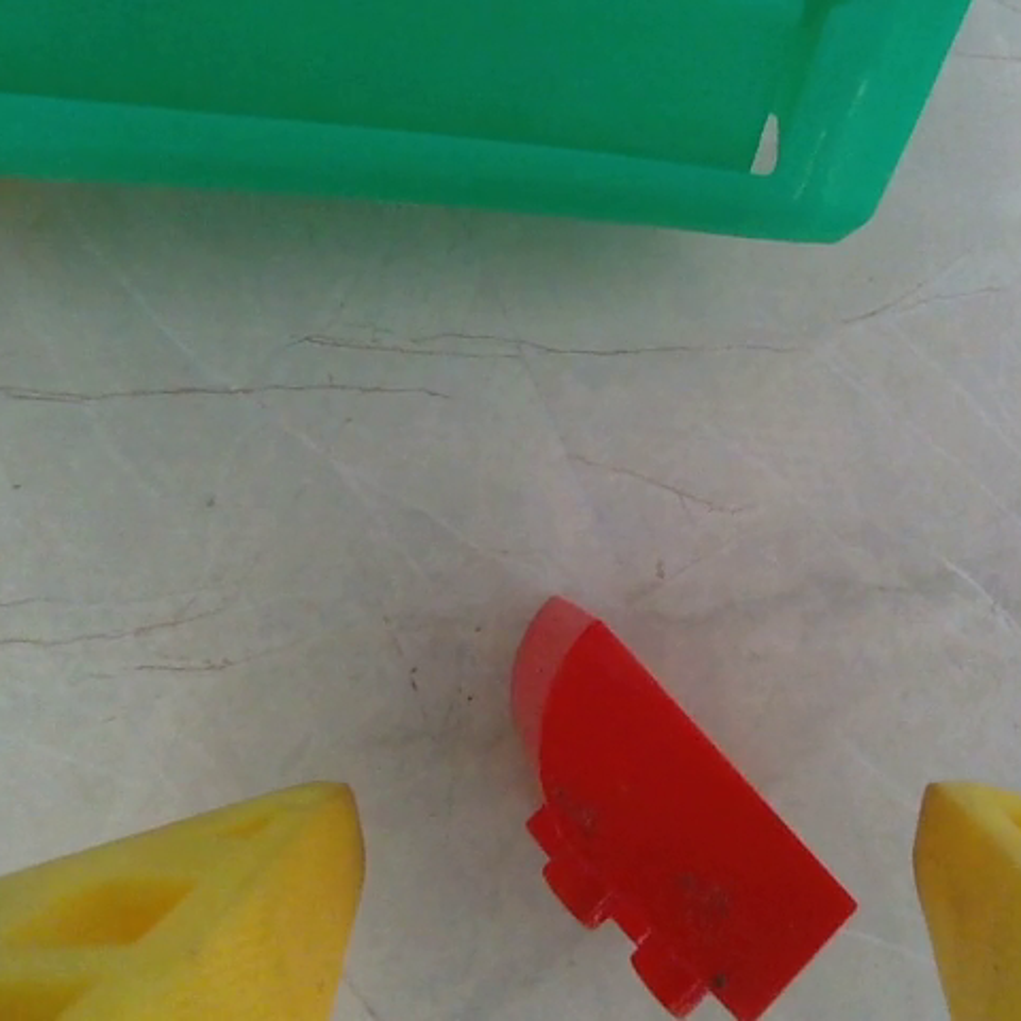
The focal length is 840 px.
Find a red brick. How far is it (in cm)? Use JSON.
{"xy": [656, 819], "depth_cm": 9.2}
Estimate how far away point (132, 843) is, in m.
0.075
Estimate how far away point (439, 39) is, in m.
0.078
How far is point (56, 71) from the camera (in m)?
0.074
